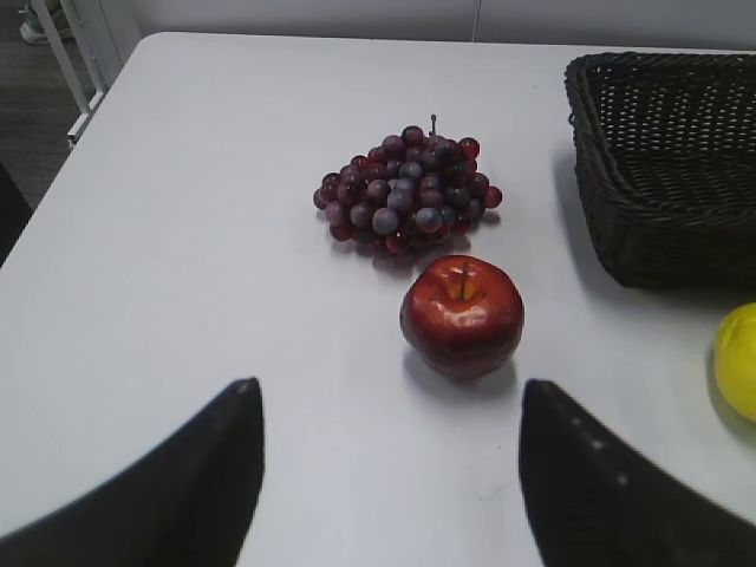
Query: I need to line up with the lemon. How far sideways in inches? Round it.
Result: 8 inches right
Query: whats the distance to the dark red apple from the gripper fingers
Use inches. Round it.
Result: 8 inches
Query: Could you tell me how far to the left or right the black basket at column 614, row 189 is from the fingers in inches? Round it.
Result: 5 inches right
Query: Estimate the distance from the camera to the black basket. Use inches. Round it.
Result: 14 inches
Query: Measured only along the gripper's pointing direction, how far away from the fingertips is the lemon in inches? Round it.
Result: 8 inches
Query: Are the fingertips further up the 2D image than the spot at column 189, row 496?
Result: yes
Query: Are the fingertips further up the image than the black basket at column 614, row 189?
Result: no
